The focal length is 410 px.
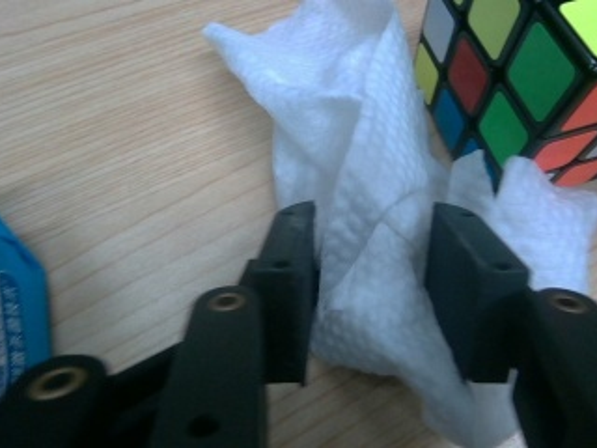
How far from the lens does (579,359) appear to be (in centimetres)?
4.9

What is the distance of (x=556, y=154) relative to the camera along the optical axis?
0.283ft

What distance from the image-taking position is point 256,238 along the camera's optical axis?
0.119m

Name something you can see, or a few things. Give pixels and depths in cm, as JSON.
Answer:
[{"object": "cube", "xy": [545, 84], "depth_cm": 7.7}, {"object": "crumpled white wipe", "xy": [370, 178], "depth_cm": 8.8}]

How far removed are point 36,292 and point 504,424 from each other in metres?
0.116

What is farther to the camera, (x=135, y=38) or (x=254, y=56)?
(x=135, y=38)

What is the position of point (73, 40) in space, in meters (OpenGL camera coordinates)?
(-0.082, 0.067, -0.155)

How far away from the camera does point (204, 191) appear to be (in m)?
0.126

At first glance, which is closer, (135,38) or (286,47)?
(286,47)

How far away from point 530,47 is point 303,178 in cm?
5.8

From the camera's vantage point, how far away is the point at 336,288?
0.282 ft

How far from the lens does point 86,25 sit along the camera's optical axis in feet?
0.518

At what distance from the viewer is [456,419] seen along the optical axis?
0.078 meters

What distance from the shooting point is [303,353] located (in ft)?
0.232

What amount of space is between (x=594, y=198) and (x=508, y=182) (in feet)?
0.142

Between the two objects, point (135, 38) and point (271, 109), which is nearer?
point (271, 109)

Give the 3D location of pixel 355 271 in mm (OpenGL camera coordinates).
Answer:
(12, -10, -86)

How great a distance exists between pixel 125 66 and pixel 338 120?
9.4 cm
